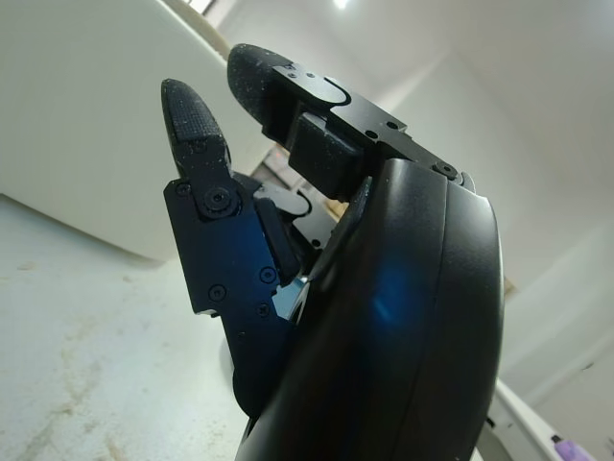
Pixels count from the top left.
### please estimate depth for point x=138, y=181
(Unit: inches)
8.4

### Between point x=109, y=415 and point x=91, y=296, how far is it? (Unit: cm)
7.8

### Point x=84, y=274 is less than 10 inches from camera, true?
Yes

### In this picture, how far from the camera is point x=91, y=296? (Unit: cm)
19.1

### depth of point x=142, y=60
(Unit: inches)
7.0

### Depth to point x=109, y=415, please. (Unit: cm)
14.8

